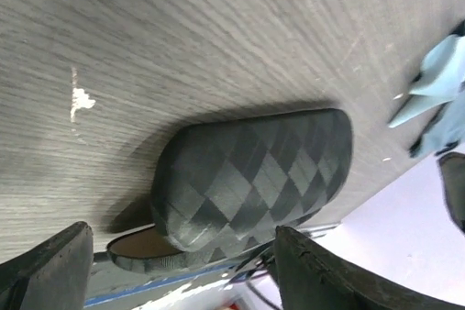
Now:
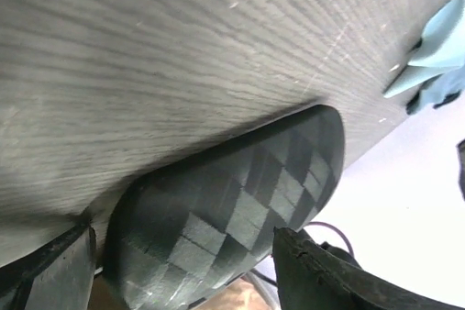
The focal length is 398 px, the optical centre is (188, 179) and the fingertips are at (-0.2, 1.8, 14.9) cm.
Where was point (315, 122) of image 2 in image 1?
[330, 117]
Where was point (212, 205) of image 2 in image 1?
[246, 159]
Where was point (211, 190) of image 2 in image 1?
[244, 145]
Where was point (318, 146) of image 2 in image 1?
[331, 138]
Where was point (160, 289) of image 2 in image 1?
[187, 230]
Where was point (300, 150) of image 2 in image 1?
[316, 136]
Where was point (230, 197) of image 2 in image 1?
[258, 154]
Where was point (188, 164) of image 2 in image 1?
[230, 126]
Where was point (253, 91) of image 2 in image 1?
[286, 75]
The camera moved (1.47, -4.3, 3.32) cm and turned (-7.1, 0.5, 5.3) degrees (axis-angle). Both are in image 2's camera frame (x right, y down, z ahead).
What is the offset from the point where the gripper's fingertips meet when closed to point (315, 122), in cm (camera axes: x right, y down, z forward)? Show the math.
Match in image 1: (330, 117)
Lens distortion: small
Without the rotation = (330, 117) rotated by (7.1, -0.5, -5.3) degrees = (321, 52)
Parallax in y = 52 − 122 = -70 px
Pixels from centre = 52 − 179 = -127 px
Depth = (focal length × move down − pixels from centre × move ahead) / parallax = (398 × (-4.3) − (-127) × 3.32) / (-70) = (-1711.4 − (-421.64)) / (-70) = -1289.76 / (-70) = 18.4 cm
Right of the camera = (x − centre x) × depth / focal length = (315 − 188) × 18.4 / 398 = 5.9 cm
Down from the camera = (y − centre y) × depth / focal length = (122 − 179) × 18.4 / 398 = -2.6 cm
Offset = (right, down, depth) − fingertips = (5.9, -2.6, 18.4) − (-0.2, 1.8, 14.9) = (6.1, -4.4, 3.5) cm
Would the fingertips close on that exact spot? no
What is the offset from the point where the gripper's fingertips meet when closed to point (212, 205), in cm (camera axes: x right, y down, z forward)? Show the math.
Match in image 1: (246, 159)
Lens distortion: small
Without the rotation = (246, 159) rotated by (7.1, -0.5, -5.3) degrees = (239, 104)
Parallax in y = 104 − 205 = -101 px
Pixels from centre = 104 − 179 = -75 px
Depth = (focal length × move down − pixels from centre × move ahead) / parallax = (398 × (-4.3) − (-75) × 3.32) / (-101) = (-1711.4 − (-249)) / (-101) = -1462.4 / (-101) = 14.5 cm
Right of the camera = (x − centre x) × depth / focal length = (212 − 188) × 14.5 / 398 = 0.9 cm
Down from the camera = (y − centre y) × depth / focal length = (205 − 179) × 14.5 / 398 = 0.9 cm
Offset = (right, down, depth) − fingertips = (0.9, 0.9, 14.5) − (-0.2, 1.8, 14.9) = (1.1, -0.9, -0.4) cm
Would the fingertips close on that exact spot? yes
